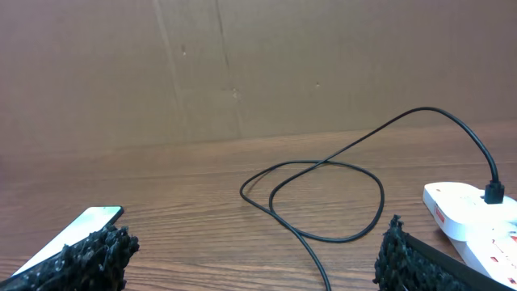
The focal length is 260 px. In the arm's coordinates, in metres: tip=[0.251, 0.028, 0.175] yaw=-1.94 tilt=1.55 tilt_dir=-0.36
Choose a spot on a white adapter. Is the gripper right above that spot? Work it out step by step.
White adapter: at (478, 223)
Going straight down, the gripper lands: below the picture
Error right in the picture ~ 0.199 m
Error up in the picture ~ 0.128 m
Picture right, in the arm's axes = (cos(yaw), sin(yaw)) = (cos(-1.94), sin(-1.94)) = (-0.361, -0.933)
Picture up, in the arm's axes = (-sin(yaw), cos(yaw)) = (0.933, -0.361)
Move = error right * picture right + error up * picture up = 0.199 * (-0.361, -0.933) + 0.128 * (0.933, -0.361) = (0.048, -0.232) m
Goal = tip + move = (0.251, 0.028) + (0.048, -0.232) = (0.299, -0.204) m
Distance to move = sqrt(0.048**2 + (-0.232)**2) = 0.237 m
Lined up (within 0.02 m)? 0.237 >= 0.02, so no
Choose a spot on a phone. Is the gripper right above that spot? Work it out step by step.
Phone: at (98, 217)
Going straight down, the gripper lands: below the picture
Error right in the picture ~ -0.298 m
Error up in the picture ~ 0.269 m
Picture right, in the arm's axes = (cos(yaw), sin(yaw)) = (cos(-1.94), sin(-1.94)) = (-0.361, -0.933)
Picture up, in the arm's axes = (-sin(yaw), cos(yaw)) = (0.933, -0.361)
Move = error right * picture right + error up * picture up = -0.298 * (-0.361, -0.933) + 0.269 * (0.933, -0.361) = (0.359, 0.181) m
Goal = tip + move = (0.251, 0.028) + (0.359, 0.181) = (0.610, 0.209) m
Distance to move = sqrt(0.359**2 + 0.181**2) = 0.402 m
Lined up (within 0.02 m)? 0.402 >= 0.02, so no
